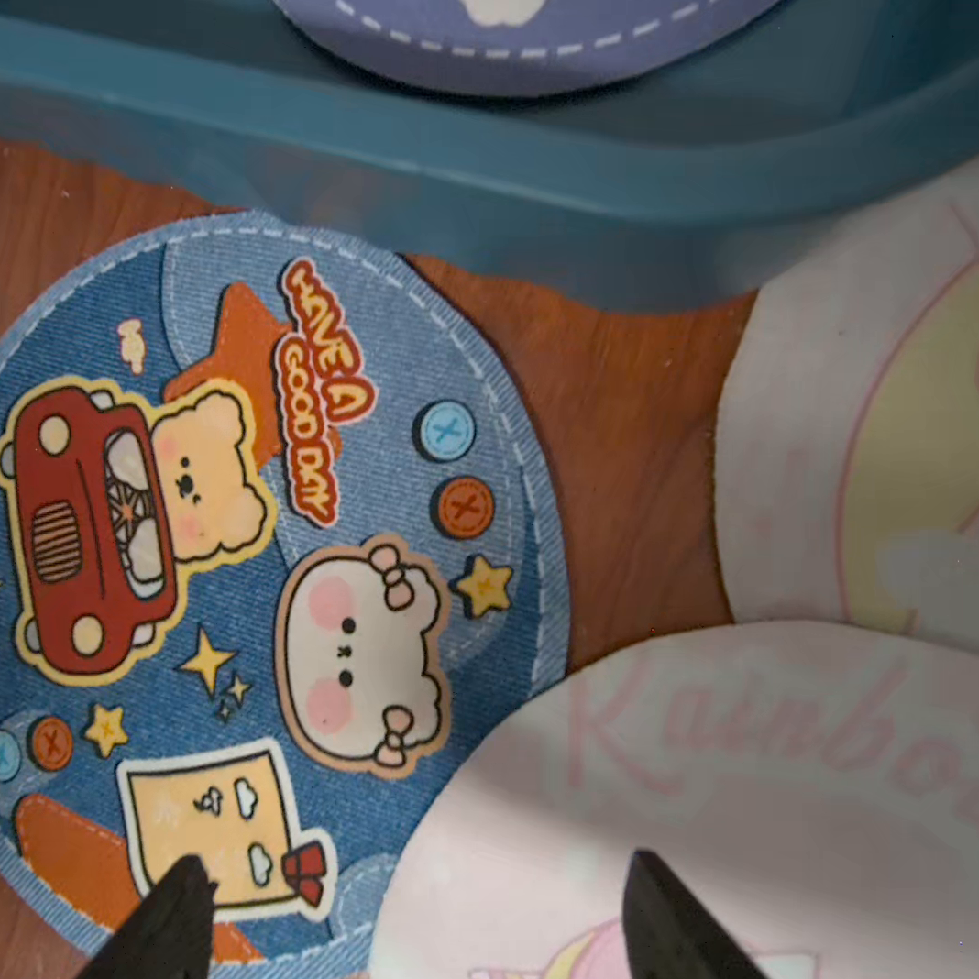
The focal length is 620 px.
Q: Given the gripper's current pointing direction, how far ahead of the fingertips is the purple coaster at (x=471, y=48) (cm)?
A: Estimated 10.2 centimetres.
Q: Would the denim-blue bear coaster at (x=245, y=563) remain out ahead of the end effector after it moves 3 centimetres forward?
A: yes
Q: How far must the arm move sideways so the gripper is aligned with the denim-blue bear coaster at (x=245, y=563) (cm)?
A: Maybe 4.5 centimetres to the left.
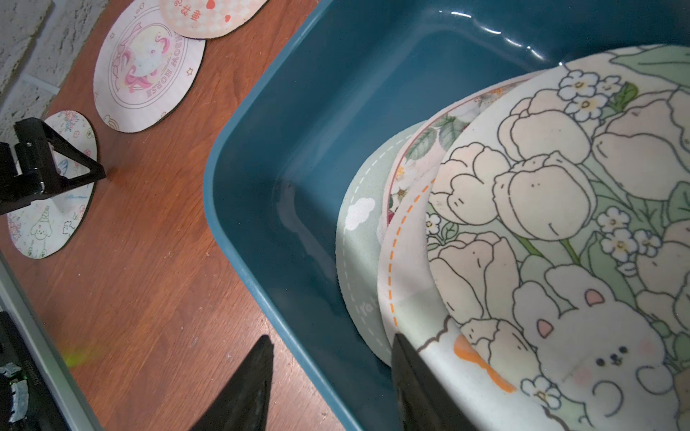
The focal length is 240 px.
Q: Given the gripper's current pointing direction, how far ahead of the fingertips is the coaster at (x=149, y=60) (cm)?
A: Estimated 25.0 centimetres.
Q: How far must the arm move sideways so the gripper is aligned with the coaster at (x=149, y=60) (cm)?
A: Maybe 21.1 centimetres to the left.
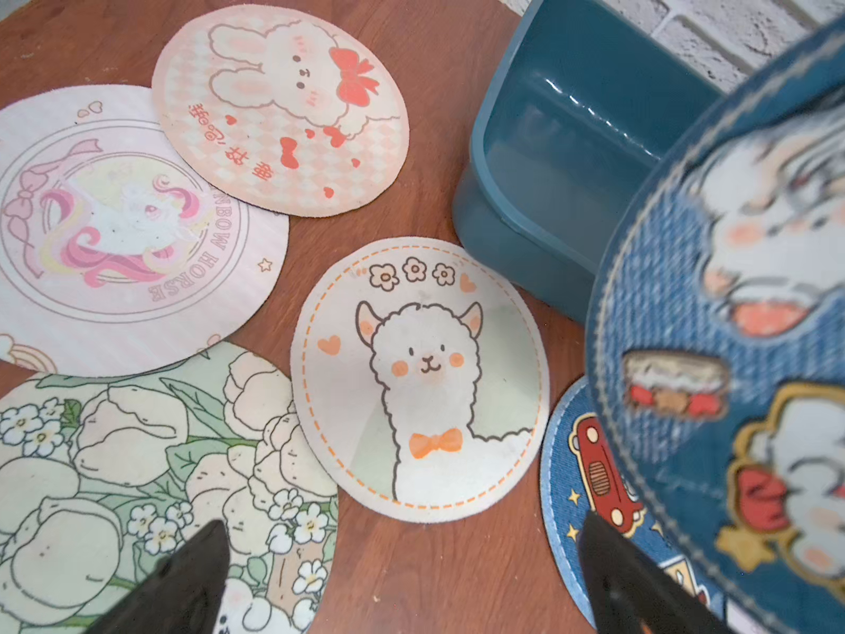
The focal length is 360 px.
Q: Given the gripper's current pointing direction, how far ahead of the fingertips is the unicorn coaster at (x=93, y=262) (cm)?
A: Estimated 12.6 centimetres.
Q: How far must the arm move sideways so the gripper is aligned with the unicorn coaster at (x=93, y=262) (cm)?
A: Maybe 17.2 centimetres to the left.
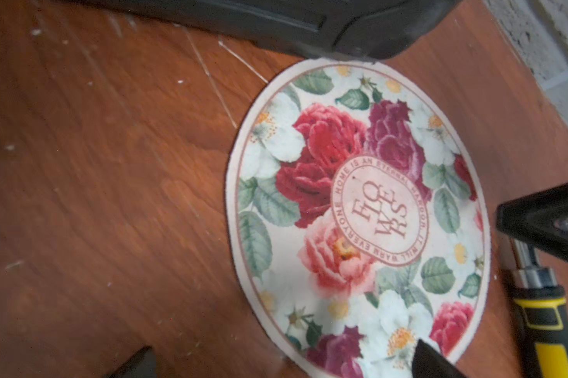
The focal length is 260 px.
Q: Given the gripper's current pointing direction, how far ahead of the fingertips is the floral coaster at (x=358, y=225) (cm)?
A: Estimated 6.1 centimetres.
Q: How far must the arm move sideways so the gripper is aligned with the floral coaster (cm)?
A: Maybe 3.9 centimetres to the right.
